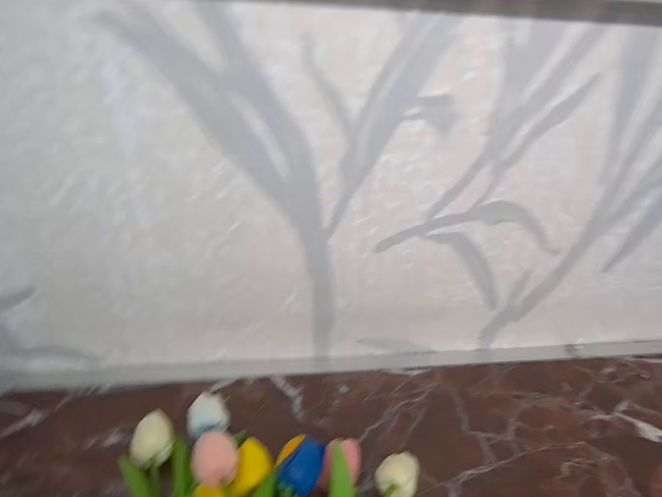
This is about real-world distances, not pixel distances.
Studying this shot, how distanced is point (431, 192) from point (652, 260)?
0.980ft

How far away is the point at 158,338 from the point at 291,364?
0.150 meters

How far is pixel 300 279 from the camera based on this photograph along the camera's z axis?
0.551 m

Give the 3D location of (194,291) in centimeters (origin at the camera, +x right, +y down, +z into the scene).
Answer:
(-14.2, 4.4, 55.0)

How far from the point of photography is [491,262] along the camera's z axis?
55.3 centimetres

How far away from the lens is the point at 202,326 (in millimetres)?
575

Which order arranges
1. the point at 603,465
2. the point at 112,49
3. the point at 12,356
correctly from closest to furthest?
the point at 112,49 → the point at 603,465 → the point at 12,356

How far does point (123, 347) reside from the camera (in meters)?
0.583

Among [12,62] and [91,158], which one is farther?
[91,158]

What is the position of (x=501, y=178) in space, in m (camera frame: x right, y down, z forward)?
(0.179, -0.067, 0.502)

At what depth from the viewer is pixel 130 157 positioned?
0.469 meters

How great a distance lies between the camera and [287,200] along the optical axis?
501 mm

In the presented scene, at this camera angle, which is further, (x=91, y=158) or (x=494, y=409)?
(x=494, y=409)

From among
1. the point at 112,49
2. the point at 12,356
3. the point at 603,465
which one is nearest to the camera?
the point at 112,49

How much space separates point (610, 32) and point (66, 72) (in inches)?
18.29

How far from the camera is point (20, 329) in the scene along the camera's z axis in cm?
56.0

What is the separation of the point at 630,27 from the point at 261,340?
0.481 metres

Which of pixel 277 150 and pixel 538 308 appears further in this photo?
pixel 538 308

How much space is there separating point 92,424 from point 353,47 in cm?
41.8

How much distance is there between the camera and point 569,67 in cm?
44.6

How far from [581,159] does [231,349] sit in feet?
1.426

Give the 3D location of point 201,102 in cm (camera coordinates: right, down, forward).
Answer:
(-10.9, -11.7, 44.7)

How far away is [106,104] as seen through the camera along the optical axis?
444 millimetres
